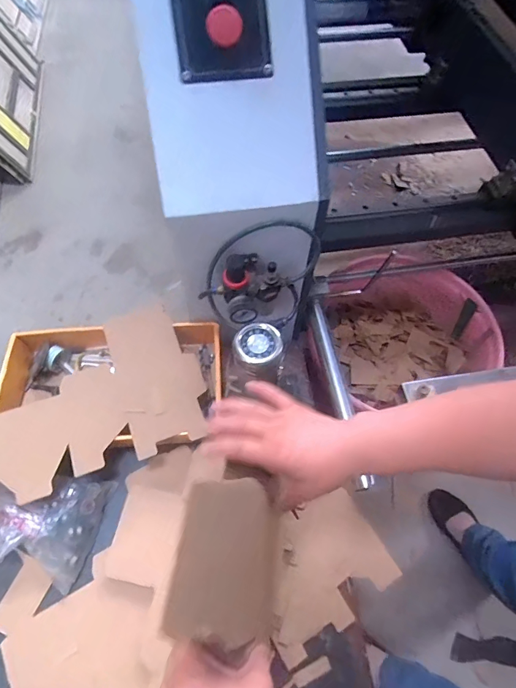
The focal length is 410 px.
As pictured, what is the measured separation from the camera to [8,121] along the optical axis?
6.123 ft

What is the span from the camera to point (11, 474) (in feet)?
2.07

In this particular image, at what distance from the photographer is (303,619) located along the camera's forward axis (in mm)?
585

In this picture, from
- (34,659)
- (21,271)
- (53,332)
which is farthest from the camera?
(21,271)

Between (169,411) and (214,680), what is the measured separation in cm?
40.2

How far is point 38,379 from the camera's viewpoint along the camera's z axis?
2.507 feet

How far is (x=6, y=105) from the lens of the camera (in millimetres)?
2045

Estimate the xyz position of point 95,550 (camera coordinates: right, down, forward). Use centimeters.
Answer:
(-25.0, 31.8, 63.8)

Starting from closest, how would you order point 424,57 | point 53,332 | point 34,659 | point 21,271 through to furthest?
1. point 34,659
2. point 53,332
3. point 424,57
4. point 21,271

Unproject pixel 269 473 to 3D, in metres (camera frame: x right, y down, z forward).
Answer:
(0.011, 0.127, 0.407)

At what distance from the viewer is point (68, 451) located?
65.2cm

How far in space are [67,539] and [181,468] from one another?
0.19 metres

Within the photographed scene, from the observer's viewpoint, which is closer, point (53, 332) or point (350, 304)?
point (53, 332)

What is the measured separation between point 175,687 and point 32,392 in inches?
23.25

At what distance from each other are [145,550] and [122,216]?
1.37 metres

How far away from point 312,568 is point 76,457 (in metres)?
0.40

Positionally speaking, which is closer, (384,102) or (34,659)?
(34,659)

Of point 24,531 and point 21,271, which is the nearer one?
point 24,531

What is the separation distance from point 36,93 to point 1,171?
83.6 centimetres

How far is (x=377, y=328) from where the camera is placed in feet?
3.32

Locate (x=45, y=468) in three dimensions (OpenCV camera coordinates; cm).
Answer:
(-32.5, 19.1, 63.5)

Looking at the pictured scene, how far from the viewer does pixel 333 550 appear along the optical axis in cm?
61.8

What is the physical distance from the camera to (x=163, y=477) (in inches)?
26.86
